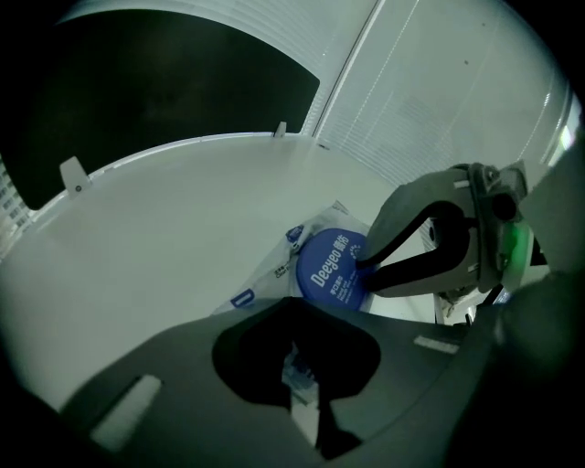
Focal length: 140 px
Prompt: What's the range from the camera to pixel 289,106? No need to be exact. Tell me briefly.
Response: The camera is 0.36 meters from pixel 289,106.

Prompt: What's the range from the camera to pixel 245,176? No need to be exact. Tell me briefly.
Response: The camera is 0.22 meters from pixel 245,176.

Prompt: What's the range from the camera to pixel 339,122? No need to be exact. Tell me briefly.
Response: The camera is 0.58 meters from pixel 339,122.

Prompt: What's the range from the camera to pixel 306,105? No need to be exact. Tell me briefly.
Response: The camera is 0.42 meters from pixel 306,105.

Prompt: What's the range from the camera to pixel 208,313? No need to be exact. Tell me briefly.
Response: The camera is 0.09 meters from pixel 208,313.

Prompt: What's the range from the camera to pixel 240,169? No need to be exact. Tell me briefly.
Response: The camera is 0.23 meters from pixel 240,169.

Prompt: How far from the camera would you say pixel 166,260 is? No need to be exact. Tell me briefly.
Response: The camera is 0.10 meters from pixel 166,260.

